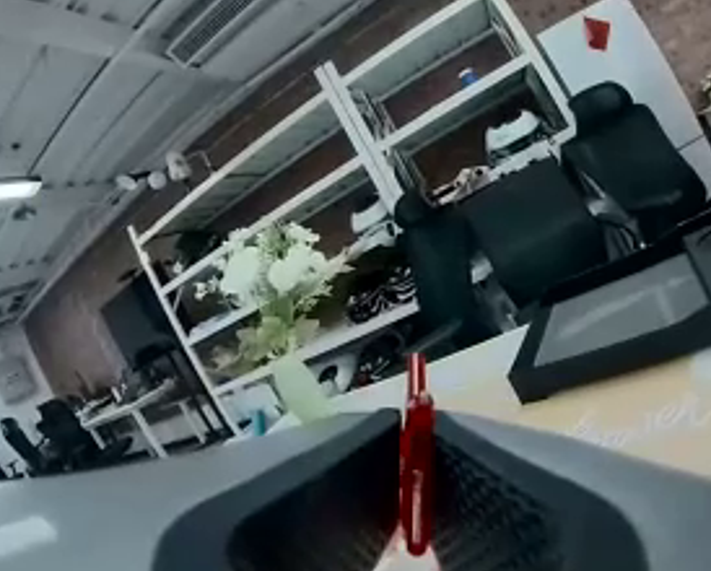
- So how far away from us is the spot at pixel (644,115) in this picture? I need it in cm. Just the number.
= 133.6
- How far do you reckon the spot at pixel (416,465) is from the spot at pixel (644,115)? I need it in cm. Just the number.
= 192.7
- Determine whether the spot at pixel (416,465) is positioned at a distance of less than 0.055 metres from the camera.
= no
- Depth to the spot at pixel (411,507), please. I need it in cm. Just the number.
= 9.2
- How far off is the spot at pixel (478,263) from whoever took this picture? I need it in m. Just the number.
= 1.565
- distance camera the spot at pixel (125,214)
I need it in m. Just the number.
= 3.760
